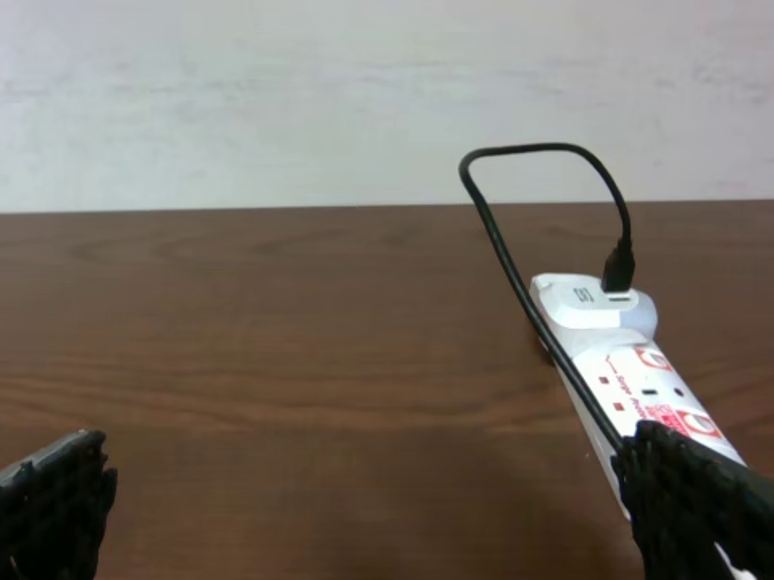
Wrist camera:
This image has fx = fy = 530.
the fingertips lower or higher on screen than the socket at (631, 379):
lower
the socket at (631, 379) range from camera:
31 cm
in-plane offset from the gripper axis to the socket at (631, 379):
right 16 cm / down 11 cm
